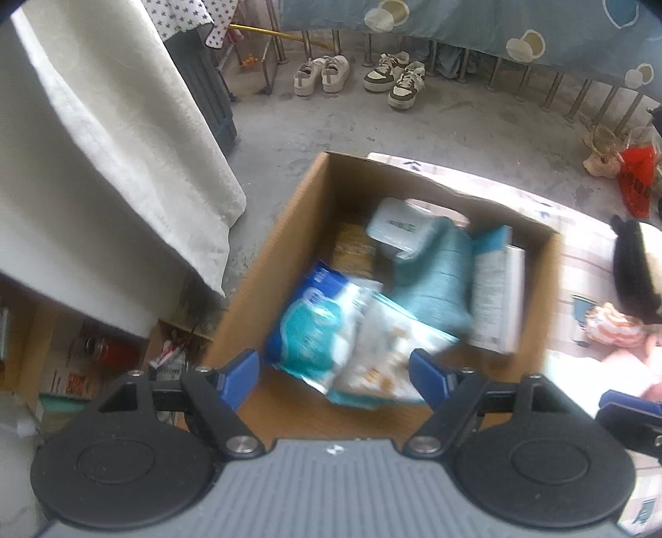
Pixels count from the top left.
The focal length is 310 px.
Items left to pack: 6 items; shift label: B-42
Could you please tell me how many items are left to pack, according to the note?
According to the note, 6 items are left to pack.
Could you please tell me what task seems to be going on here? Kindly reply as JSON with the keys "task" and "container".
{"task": "packing or unpacking household items", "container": "open cardboard box"}
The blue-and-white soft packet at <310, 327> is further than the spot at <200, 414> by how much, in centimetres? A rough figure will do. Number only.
24
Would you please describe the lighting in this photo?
Soft, fairly even light
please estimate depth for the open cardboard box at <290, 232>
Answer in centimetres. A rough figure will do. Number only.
32
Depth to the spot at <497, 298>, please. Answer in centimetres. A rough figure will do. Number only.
29
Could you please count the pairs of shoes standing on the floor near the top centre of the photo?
Two pairs
